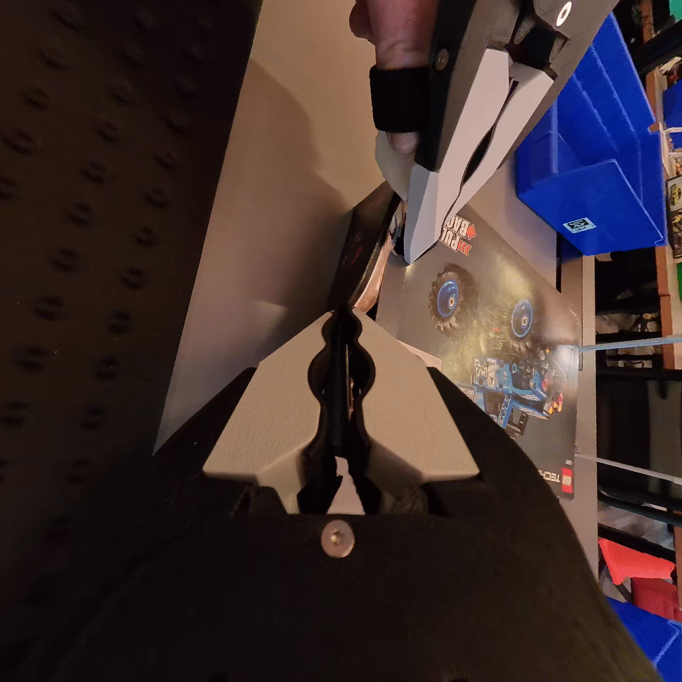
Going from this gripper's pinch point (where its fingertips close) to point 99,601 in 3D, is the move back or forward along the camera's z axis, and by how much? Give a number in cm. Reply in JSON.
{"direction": "back", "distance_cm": 10.7}

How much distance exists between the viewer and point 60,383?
0.120m

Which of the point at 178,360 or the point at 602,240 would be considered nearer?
the point at 178,360

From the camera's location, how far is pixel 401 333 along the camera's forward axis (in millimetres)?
170

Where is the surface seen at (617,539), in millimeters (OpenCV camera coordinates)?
(1373, 983, 1420)

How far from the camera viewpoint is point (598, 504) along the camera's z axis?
7.690 ft

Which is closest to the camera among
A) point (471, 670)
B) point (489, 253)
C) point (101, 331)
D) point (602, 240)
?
point (471, 670)

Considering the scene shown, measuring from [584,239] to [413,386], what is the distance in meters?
0.587

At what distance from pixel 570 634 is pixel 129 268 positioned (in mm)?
181

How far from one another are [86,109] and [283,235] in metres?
0.109

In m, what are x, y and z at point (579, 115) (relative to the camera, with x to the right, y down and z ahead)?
(0.390, -0.369, 0.469)

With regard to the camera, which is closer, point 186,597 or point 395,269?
point 186,597

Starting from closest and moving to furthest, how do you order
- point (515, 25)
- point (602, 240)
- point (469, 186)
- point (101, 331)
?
point (515, 25) → point (101, 331) → point (469, 186) → point (602, 240)

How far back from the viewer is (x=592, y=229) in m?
0.452

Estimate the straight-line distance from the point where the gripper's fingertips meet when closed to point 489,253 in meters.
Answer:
0.142

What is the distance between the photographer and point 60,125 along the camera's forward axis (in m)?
0.125

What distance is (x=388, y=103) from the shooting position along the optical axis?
4.94 inches

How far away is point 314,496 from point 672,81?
2.843m

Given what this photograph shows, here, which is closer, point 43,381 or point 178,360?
point 43,381

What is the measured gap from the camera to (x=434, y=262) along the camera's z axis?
0.189 m

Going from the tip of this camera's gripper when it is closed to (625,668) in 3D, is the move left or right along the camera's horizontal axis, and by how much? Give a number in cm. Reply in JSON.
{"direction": "right", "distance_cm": 3.9}

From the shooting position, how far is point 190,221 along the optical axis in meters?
0.157

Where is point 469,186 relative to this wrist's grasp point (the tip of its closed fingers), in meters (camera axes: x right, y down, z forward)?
(0.069, -0.069, 0.002)

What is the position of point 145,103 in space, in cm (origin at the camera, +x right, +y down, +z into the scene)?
(-9.9, -12.0, 14.4)

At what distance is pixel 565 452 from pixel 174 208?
357 millimetres

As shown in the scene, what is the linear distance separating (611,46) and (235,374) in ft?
2.061

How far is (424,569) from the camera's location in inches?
1.81
